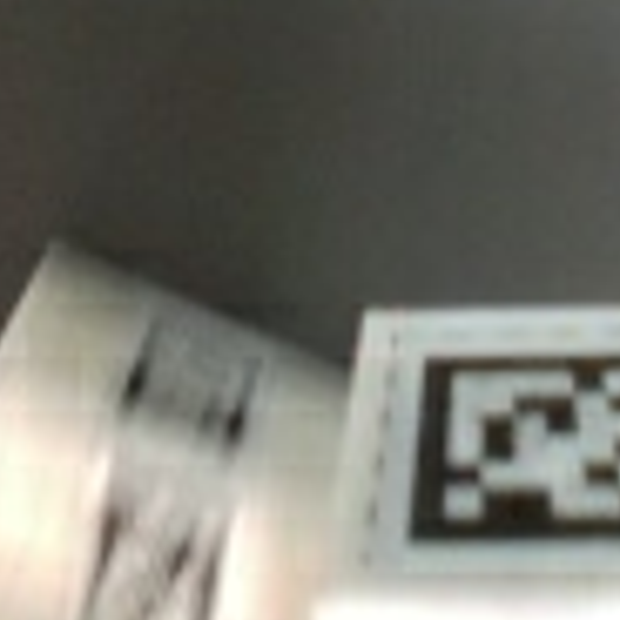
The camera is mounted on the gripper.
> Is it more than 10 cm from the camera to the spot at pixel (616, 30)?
yes
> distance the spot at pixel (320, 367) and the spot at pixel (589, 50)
Close to 6.3 cm.
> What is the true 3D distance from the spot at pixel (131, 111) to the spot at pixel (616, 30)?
Around 9.3 cm.
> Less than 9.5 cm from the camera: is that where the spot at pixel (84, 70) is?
no
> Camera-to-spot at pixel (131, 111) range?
That's 20.8 cm.
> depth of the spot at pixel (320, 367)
Depth: 21.1 cm.
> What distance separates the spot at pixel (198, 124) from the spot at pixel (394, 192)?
Around 3.8 cm, point to point.
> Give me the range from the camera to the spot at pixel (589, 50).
Roughly 19.8 cm.
